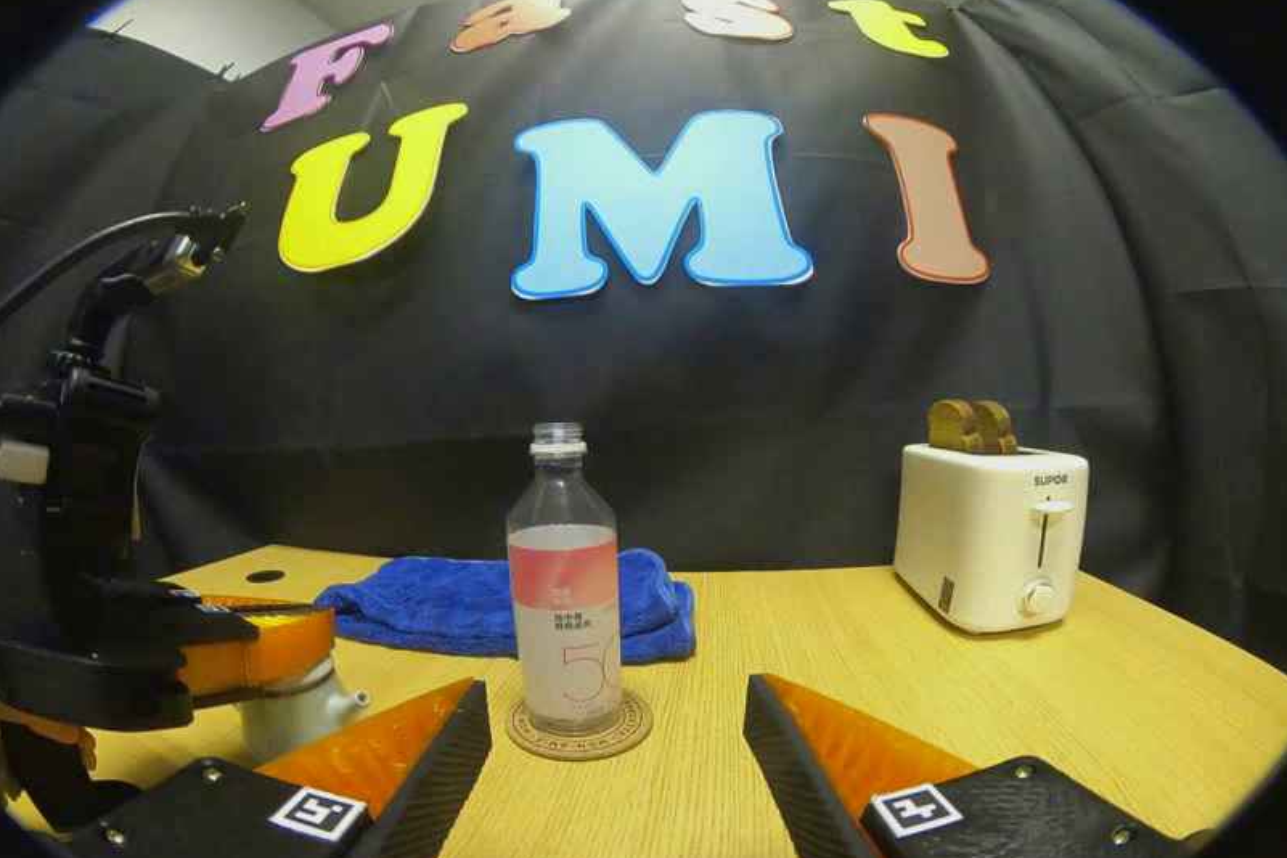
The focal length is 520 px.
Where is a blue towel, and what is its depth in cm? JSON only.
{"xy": [429, 603], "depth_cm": 40.1}
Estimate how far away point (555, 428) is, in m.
0.247
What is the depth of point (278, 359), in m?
0.644
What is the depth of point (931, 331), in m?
0.495
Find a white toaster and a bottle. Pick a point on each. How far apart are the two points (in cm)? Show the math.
White toaster: at (987, 506), depth ≈ 29.3 cm
Bottle: at (558, 522), depth ≈ 23.5 cm
Gap in the image plane ≈ 28.6 cm
Depth gap = 29.3 − 23.5 = 5.8 cm
Straight-line distance = √(gap in the image plane² + depth gap²) = √(28.6² + 5.8²) = 29.2 cm
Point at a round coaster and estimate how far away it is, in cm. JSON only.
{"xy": [616, 739], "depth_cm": 24.3}
